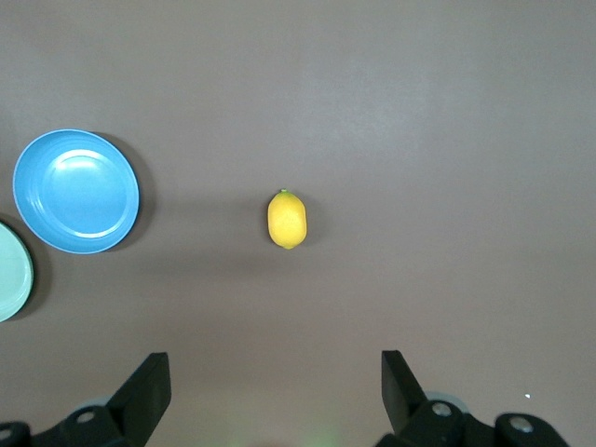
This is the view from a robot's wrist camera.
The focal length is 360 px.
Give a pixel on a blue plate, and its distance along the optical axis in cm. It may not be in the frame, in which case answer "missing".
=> (x=75, y=190), 58.7 centimetres
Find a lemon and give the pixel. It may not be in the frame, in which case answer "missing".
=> (x=286, y=220)
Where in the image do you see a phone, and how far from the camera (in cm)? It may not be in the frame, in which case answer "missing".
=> missing
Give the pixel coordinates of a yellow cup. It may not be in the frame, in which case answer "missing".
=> missing
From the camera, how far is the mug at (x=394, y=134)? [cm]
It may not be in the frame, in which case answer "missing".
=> missing
